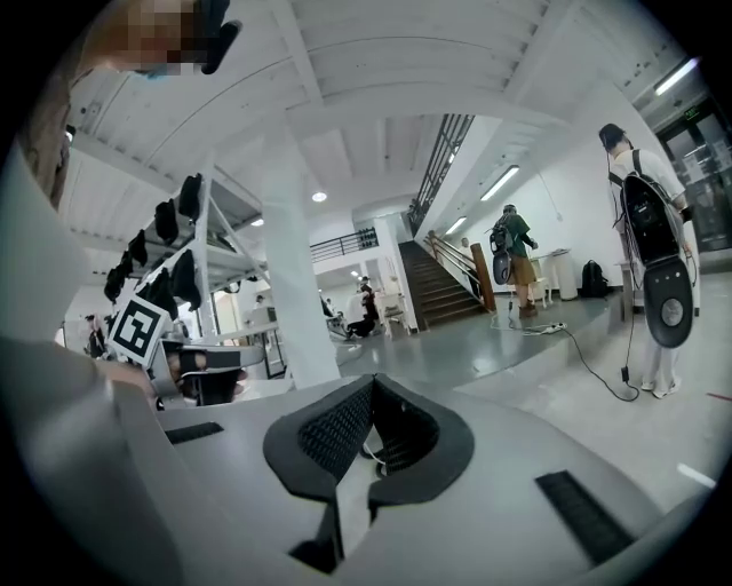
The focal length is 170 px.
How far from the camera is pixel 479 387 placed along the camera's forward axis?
1.01 meters

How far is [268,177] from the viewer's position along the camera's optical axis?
0.98 metres

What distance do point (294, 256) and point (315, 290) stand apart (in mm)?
267

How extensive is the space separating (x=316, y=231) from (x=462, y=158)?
6041 millimetres

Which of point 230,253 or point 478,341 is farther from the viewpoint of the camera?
point 478,341

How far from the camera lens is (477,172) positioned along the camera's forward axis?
2310mm

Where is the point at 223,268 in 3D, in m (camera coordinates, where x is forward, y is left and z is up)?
(0.875, 0.943, 0.151)

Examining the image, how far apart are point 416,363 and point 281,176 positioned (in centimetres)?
196.3

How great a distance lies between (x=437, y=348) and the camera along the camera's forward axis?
6.110 ft

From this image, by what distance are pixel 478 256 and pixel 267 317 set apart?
11.542 ft

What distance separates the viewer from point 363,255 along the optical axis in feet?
22.16

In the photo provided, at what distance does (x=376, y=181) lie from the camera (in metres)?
6.60

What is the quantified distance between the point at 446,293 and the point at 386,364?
7.748ft

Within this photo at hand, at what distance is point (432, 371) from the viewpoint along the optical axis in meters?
1.38

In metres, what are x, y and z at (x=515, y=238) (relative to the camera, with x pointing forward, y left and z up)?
(1.832, -1.851, 0.707)

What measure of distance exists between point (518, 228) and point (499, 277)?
722 millimetres

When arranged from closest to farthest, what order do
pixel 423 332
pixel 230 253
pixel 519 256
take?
pixel 230 253 < pixel 519 256 < pixel 423 332

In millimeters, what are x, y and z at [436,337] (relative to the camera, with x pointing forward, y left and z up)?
(2313, -881, -629)

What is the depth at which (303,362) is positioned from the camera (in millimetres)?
918

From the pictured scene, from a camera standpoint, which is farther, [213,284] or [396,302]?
[396,302]

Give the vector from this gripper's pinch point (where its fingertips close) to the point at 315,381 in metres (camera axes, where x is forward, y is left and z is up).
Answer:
(0.812, 0.338, -0.472)

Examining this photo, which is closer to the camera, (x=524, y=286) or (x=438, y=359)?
(x=438, y=359)

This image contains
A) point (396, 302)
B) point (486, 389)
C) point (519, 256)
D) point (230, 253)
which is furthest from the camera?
point (396, 302)

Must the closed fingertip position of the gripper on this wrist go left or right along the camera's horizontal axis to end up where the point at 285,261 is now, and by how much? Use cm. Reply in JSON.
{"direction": "left", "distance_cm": 51.8}

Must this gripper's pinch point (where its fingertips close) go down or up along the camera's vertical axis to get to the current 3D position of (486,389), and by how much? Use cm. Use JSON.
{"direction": "down", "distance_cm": 63.9}

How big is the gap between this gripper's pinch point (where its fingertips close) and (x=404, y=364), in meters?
1.75

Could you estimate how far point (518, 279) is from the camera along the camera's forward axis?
1.89 m
